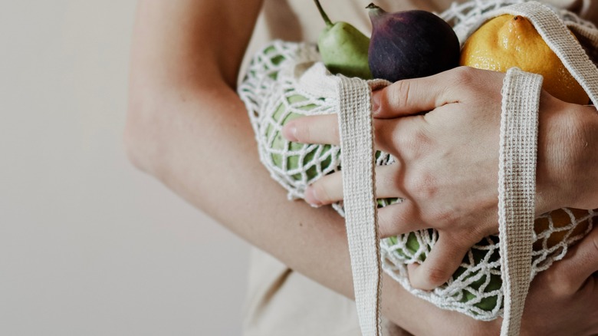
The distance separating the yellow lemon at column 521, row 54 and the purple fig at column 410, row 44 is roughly 6.3cm.
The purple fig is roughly 5.1cm across.
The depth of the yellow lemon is 52.4cm.
